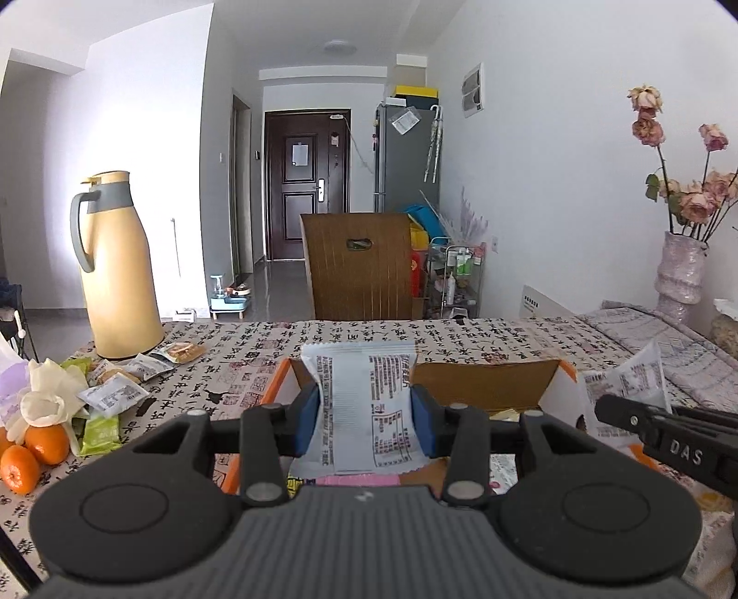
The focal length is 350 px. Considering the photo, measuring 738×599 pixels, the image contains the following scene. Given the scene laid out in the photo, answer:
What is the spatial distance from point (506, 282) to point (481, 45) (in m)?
1.603

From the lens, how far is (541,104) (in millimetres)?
1233

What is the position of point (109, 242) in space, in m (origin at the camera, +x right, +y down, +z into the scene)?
(-0.409, -0.104, 0.431)

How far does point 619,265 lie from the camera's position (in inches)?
35.81

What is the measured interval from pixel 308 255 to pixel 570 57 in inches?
52.41

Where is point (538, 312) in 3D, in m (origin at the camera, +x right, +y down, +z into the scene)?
(0.792, 0.022, 1.450)

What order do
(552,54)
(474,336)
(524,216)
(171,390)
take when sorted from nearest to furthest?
(171,390)
(474,336)
(552,54)
(524,216)

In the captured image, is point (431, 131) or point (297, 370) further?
point (431, 131)

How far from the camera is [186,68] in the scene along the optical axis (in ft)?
6.507

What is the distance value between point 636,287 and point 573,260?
1.227 feet

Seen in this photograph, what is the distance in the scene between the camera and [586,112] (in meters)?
0.947

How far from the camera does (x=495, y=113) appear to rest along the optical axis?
1.723m

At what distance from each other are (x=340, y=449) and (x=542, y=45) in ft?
5.862

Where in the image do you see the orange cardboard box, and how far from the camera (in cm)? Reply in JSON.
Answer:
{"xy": [488, 392], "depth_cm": 38.3}

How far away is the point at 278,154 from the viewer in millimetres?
4352

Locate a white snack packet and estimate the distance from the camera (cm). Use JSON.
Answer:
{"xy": [364, 406], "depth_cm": 13.4}

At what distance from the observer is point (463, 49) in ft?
6.587

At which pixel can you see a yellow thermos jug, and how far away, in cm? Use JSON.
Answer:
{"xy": [117, 272], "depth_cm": 45.0}

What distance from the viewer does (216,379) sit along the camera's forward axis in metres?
0.452

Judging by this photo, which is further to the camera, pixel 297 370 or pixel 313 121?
pixel 313 121
